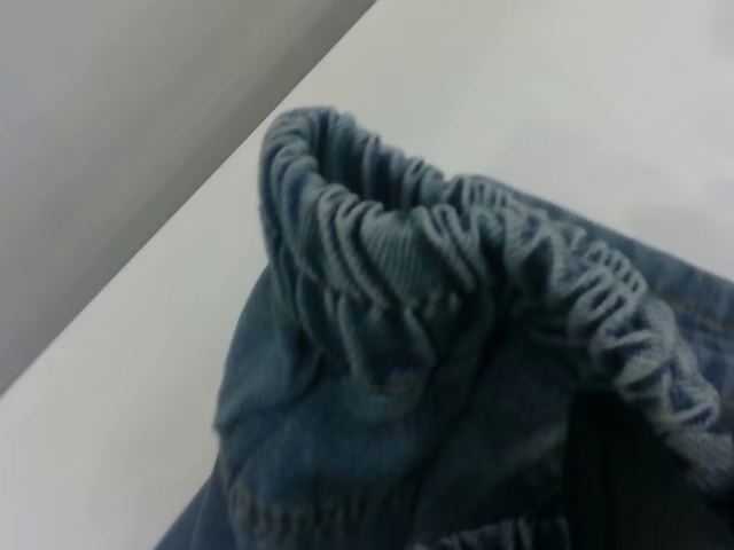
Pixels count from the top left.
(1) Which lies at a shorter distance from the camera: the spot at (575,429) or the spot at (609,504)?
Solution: The spot at (609,504)
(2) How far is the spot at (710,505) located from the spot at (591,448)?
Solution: 0.7 in
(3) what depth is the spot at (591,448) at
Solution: 4.1 in
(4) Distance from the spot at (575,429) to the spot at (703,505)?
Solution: 1.0 in
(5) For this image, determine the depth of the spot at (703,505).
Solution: 3.5 in
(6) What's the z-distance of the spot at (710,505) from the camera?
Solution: 3.5 in
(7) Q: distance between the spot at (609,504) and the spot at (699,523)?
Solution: 0.4 in
